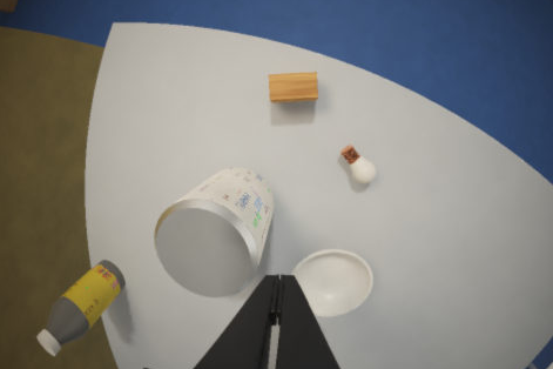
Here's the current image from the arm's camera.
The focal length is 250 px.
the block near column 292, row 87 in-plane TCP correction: 0.2 inches right / 4.8 inches up.
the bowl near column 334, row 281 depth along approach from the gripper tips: 4.2 inches.
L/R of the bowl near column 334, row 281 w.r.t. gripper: Right.
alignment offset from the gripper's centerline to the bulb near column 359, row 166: 2.6 inches right / 2.1 inches up.
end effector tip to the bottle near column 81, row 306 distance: 10.3 inches.
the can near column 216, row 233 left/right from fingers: 1.5 inches left.
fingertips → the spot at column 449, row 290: 10.8 inches.
